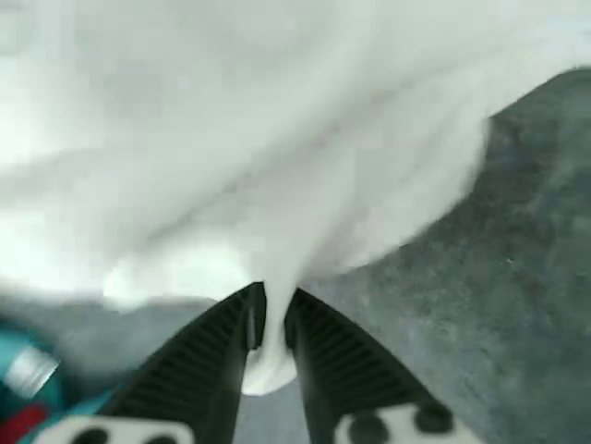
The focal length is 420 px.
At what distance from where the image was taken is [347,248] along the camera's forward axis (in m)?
0.149

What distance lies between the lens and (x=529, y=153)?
0.145m

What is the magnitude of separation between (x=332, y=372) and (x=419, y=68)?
9.5cm

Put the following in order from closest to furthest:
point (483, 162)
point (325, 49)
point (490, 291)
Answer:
point (325, 49)
point (483, 162)
point (490, 291)

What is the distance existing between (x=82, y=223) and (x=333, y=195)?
0.295ft

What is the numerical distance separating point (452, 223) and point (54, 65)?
0.146 m

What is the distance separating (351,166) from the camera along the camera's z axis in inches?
5.49

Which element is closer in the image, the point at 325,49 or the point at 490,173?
the point at 325,49

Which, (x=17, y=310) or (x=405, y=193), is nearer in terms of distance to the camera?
(x=405, y=193)

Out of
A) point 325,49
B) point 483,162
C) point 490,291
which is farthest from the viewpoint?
point 490,291

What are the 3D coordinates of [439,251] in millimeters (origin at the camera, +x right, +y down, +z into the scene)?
(56, 11, 162)

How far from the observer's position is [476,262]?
163 mm

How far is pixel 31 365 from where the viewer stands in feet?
0.547

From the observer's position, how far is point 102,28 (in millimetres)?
127

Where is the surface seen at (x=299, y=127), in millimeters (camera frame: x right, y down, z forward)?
(2, -31, 135)

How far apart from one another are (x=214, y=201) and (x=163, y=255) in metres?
0.028

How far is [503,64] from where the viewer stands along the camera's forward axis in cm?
13.0

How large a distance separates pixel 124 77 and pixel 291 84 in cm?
5.3

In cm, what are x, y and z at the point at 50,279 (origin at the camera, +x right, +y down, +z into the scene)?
(-9.3, 2.1, 16.0)

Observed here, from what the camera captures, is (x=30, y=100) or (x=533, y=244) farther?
(x=533, y=244)

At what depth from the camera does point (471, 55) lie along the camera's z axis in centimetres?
12.9

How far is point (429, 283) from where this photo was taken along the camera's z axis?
167 millimetres

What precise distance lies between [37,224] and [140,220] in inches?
1.43
